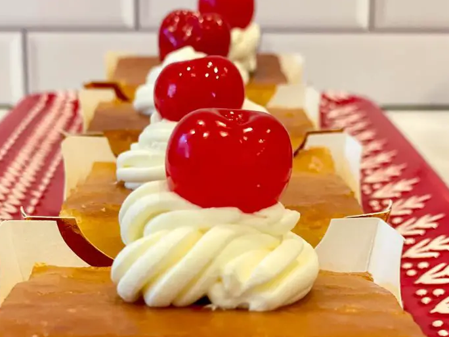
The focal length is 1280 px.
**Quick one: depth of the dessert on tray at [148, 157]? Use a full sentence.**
Measured from the camera, the dessert on tray at [148, 157] is 31.7 centimetres away.

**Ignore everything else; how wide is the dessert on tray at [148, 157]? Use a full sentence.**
A gripper closing on the dessert on tray at [148, 157] needs an opening of about 7.3 centimetres.

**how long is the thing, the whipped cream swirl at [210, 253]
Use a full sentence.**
From one end to the other, the whipped cream swirl at [210, 253] is roughly 3.6 centimetres.

